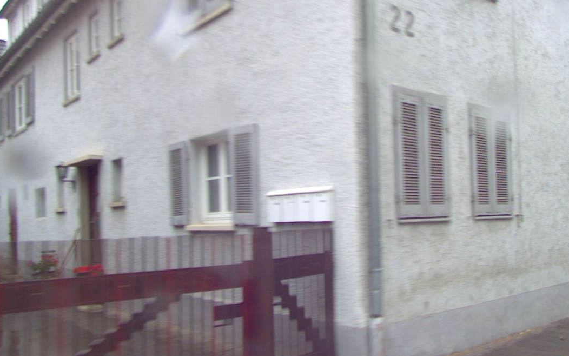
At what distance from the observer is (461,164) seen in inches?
229

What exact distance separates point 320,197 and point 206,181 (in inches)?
100

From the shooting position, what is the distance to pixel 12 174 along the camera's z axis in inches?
579

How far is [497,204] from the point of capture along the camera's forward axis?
6.24m

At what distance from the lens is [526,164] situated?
22.3 feet

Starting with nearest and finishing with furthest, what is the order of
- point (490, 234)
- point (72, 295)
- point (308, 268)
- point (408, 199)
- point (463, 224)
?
point (308, 268)
point (408, 199)
point (463, 224)
point (490, 234)
point (72, 295)

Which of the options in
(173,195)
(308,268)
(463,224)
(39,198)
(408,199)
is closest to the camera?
(308,268)

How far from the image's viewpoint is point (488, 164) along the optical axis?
6185mm

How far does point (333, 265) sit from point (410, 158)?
1.29 meters

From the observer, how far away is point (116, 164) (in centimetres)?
925

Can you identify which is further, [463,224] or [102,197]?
[102,197]

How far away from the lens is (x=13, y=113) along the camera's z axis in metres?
14.7

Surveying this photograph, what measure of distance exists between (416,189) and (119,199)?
575 centimetres

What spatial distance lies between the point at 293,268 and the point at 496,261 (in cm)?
291

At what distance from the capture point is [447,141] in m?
5.68

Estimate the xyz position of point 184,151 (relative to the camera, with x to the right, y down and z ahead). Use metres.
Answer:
(-1.32, -0.33, 7.13)

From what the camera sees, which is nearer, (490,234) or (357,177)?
(357,177)

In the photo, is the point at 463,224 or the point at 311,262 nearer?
the point at 311,262

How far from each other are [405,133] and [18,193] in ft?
39.9

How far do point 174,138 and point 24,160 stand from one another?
806 cm

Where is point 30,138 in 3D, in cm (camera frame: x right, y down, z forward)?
(-625, -93, 1331)

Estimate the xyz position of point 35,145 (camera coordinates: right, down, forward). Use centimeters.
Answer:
(-596, -74, 1296)

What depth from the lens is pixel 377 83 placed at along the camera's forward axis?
15.7 feet
